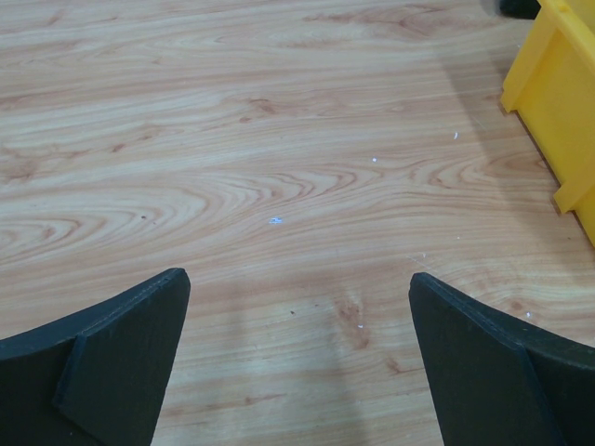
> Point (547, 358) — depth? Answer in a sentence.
Point (547, 358) lies at roughly 7.0 cm from the camera.
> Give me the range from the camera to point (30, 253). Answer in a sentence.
The distance from the camera to point (30, 253) is 24.8 cm.
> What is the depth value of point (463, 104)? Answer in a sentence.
In this image, the depth of point (463, 104) is roughly 30.4 cm.
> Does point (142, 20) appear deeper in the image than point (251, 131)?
Yes.
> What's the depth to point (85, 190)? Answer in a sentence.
Looking through the camera, point (85, 190) is about 27.3 cm away.
